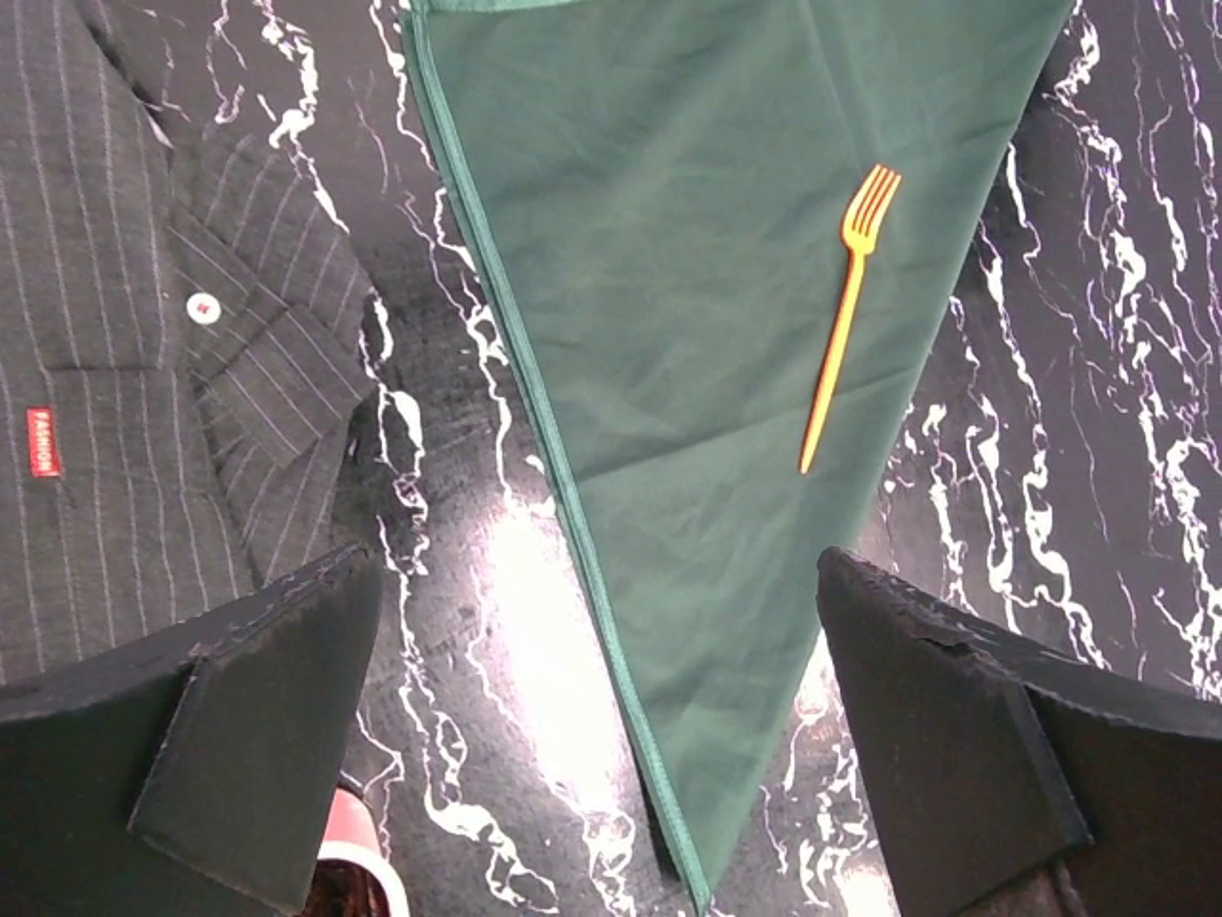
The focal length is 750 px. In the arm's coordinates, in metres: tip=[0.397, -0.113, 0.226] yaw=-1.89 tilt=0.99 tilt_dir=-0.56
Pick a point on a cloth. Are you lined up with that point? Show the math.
Cloth: at (655, 161)
Where the gripper would land if it went straight down: (451, 538)
Error right in the picture ≈ 0.097 m
Error up in the picture ≈ 0.197 m
Picture right, in the arm's axes = (cos(yaw), sin(yaw)) = (cos(-1.89), sin(-1.89)) = (-0.314, -0.949)
Picture up, in the arm's axes = (-sin(yaw), cos(yaw)) = (0.949, -0.314)
Move = error right × picture right + error up × picture up = 0.097 × (-0.314, -0.949) + 0.197 × (0.949, -0.314) = (0.156, -0.154) m
Goal = tip + move = (0.397, -0.113) + (0.156, -0.154) = (0.553, -0.267) m
Distance to move = √(0.156² + (-0.154)²) = 0.219 m
Lined up (within 0.02 m)? 0.219 ≥ 0.02, so no
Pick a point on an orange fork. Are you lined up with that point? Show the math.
Orange fork: at (863, 218)
Where the gripper would land if it went straight down: (451, 538)
Error right in the picture ≈ 0.227 m
Error up in the picture ≈ 0.186 m
Picture right, in the arm's axes = (cos(yaw), sin(yaw)) = (cos(-1.89), sin(-1.89)) = (-0.314, -0.949)
Picture up, in the arm's axes = (-sin(yaw), cos(yaw)) = (0.949, -0.314)
Move = error right × picture right + error up × picture up = 0.227 × (-0.314, -0.949) + 0.186 × (0.949, -0.314) = (0.105, -0.274) m
Goal = tip + move = (0.397, -0.113) + (0.105, -0.274) = (0.502, -0.387) m
Distance to move = √(0.105² + (-0.274)²) = 0.293 m
Lined up (within 0.02 m)? 0.293 ≥ 0.02, so no
